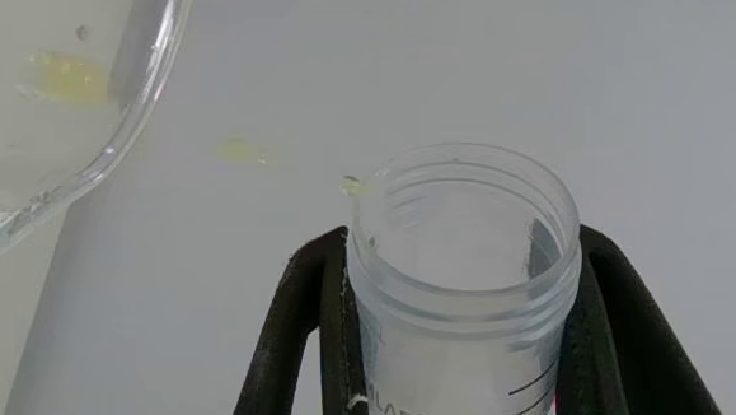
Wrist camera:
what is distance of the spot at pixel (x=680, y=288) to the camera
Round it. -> Maybe 14 in.
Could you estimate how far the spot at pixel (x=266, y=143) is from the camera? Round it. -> 15 in or so.
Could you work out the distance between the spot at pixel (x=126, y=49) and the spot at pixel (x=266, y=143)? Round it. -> Around 3 in, point to point.
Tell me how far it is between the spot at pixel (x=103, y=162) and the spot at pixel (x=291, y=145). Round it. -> 3 in
